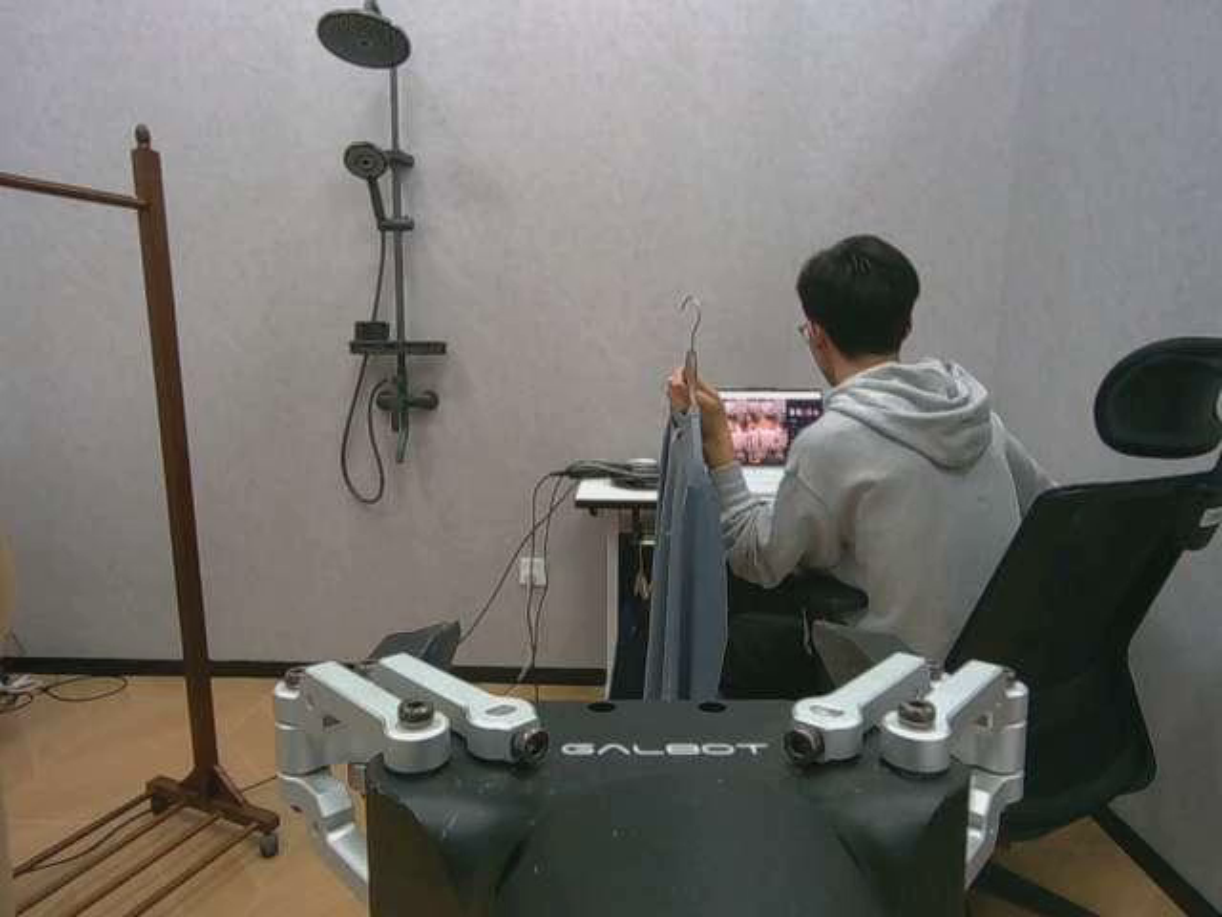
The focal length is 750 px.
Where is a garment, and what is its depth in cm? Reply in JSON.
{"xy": [909, 486], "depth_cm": 114.4}
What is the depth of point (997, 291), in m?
2.260
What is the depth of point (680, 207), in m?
2.249
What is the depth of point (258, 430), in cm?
239.7
